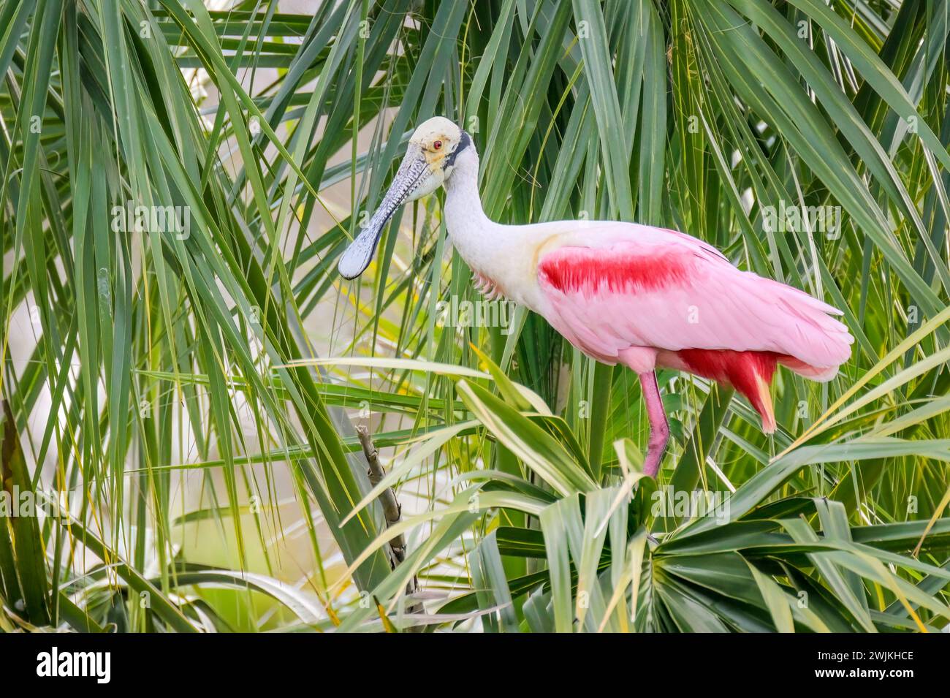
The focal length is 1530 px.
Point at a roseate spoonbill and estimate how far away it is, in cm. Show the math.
Position in the image: (620, 288)
Edges: (389, 189), (833, 375)
Apparent size = √((833 - 389)² + (375 - 189)²) = 481 px
Actual size ≈ 52.5 cm
Distance = focal length × actual size / apparent size = 1530 × 52.5 / 481 = 167.0 cm
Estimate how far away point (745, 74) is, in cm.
167.8
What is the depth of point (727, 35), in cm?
167.1
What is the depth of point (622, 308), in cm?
166.2
